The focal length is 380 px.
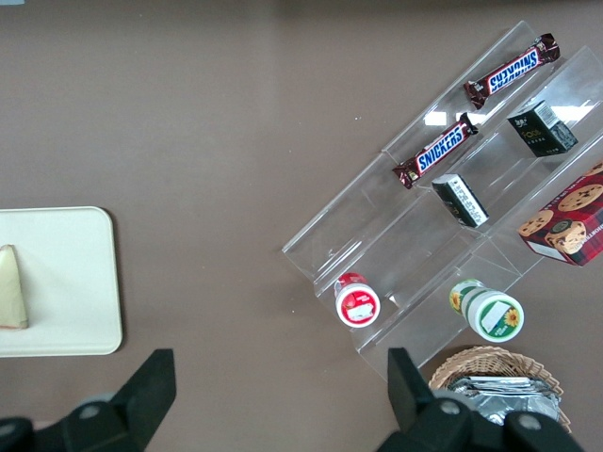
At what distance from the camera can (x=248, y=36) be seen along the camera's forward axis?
1.933ft

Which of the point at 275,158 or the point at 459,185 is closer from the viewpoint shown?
the point at 459,185

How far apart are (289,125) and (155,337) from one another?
42.5cm

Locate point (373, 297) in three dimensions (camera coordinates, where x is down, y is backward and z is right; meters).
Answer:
(0.085, -0.431, 0.076)

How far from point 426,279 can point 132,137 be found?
1.749 feet

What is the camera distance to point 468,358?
60.8 cm

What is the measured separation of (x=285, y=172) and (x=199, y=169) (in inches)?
5.54

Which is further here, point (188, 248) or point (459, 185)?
point (188, 248)

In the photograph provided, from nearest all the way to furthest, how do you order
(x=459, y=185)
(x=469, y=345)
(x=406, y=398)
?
(x=406, y=398) → (x=459, y=185) → (x=469, y=345)

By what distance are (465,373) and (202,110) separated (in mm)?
609

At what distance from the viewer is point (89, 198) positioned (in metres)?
0.621

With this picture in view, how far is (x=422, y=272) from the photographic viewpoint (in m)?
0.619

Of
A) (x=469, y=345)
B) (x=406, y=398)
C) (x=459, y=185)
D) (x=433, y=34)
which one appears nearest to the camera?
(x=406, y=398)

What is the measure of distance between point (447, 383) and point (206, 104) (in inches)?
23.55

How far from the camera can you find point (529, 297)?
2.052 feet

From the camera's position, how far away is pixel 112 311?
2.102 feet

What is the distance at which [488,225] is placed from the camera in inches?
20.66

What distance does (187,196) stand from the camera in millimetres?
618

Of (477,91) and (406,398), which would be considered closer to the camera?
(406,398)

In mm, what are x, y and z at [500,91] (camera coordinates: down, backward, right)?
(-199, -570, 293)

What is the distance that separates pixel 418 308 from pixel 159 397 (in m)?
0.473

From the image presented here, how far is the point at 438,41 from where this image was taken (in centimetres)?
58.9

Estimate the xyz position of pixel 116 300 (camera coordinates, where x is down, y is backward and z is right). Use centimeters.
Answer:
(13.2, -63.9, -32.5)
